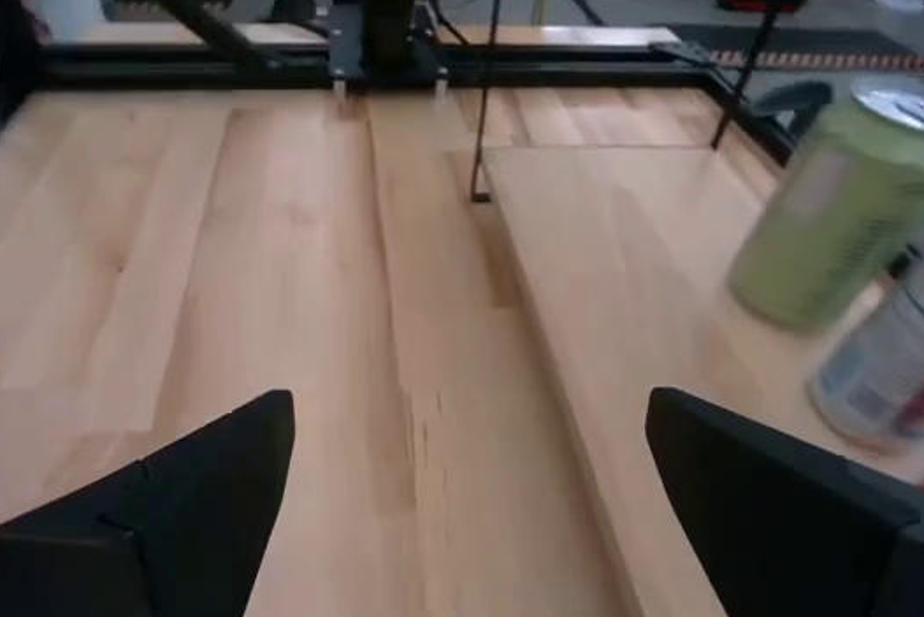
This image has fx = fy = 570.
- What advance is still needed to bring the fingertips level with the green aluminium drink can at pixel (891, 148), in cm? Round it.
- 17 cm
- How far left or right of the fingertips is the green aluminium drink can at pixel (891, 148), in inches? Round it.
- 8 in to the right
